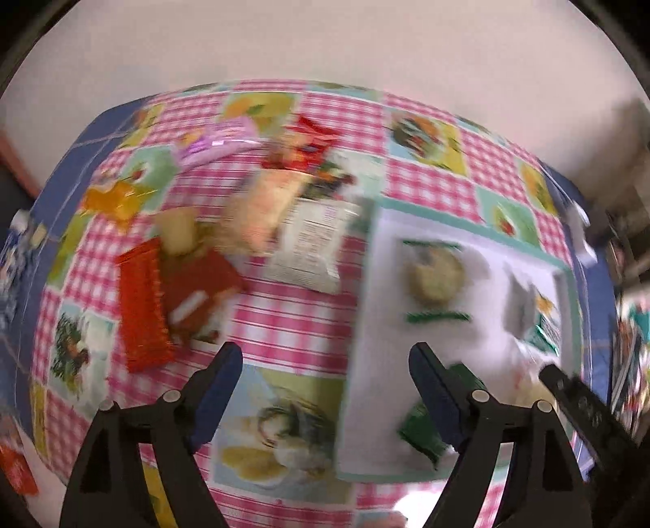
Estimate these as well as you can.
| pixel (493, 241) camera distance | 22 cm. |
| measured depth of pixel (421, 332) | 20 cm. |
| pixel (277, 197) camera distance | 20 cm. |
